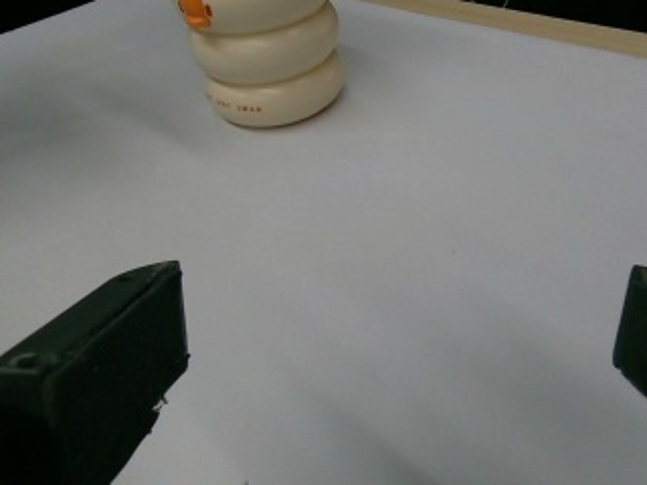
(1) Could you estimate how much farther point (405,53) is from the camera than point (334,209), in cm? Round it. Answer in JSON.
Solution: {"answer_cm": 12}
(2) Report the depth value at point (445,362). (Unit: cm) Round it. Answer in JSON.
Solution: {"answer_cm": 18}
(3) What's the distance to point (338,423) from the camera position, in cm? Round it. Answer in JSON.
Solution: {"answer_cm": 17}
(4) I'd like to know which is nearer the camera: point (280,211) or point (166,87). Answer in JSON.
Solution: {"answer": "point (280,211)"}
